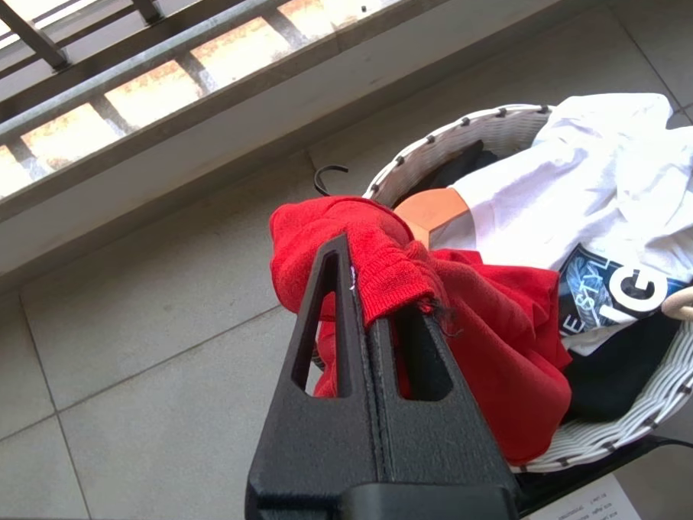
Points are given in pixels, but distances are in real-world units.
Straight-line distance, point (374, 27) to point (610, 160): 33 cm.
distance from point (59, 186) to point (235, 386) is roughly 41 cm
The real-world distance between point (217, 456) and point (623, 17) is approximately 100 cm.
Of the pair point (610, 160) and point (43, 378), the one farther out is point (43, 378).
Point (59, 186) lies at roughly 63 cm from the camera.
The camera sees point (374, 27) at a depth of 64 cm.
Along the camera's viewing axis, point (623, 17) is 88 cm out.
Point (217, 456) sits 79 cm from the camera.
